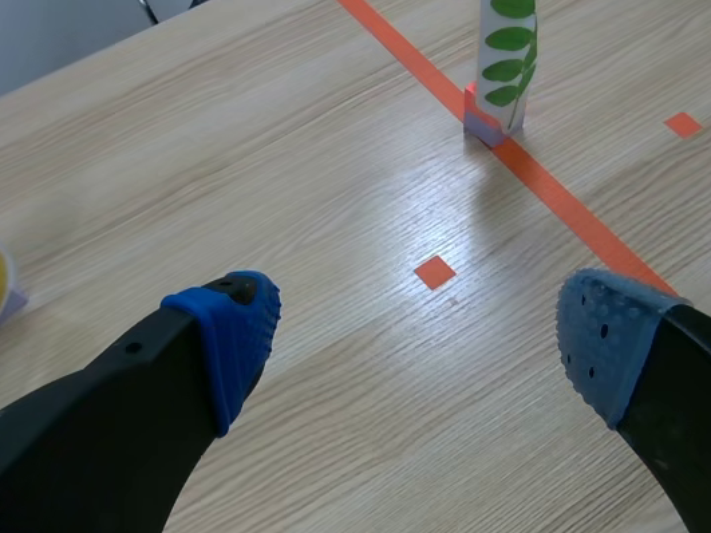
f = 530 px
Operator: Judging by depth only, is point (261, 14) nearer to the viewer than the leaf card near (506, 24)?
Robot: No.
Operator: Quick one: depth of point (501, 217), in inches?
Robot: 14.0 inches.
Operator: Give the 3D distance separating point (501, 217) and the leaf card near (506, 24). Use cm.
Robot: 12.0 centimetres.
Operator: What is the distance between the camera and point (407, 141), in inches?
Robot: 15.9 inches.
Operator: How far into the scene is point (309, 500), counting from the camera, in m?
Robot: 0.284 metres.
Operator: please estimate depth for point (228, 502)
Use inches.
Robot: 11.4 inches.
